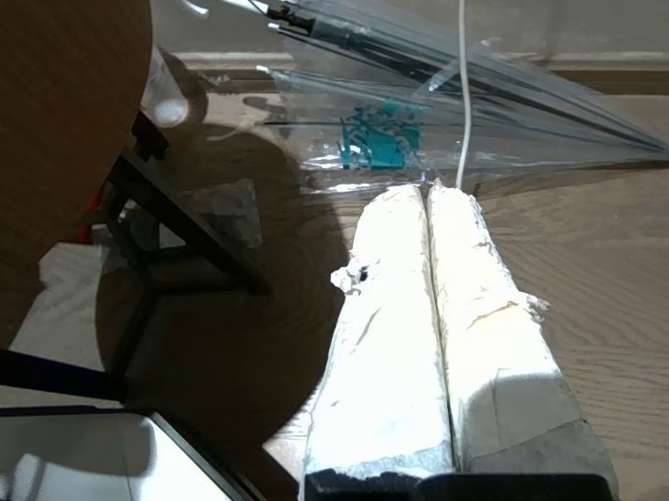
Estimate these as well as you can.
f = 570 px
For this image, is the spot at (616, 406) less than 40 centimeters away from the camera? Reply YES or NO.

NO

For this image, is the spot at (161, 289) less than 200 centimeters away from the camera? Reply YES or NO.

YES

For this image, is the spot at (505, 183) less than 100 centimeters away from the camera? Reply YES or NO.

YES

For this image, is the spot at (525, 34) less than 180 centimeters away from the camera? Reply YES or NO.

YES

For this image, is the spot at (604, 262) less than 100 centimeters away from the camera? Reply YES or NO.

YES

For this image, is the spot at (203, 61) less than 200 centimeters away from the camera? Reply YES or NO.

YES

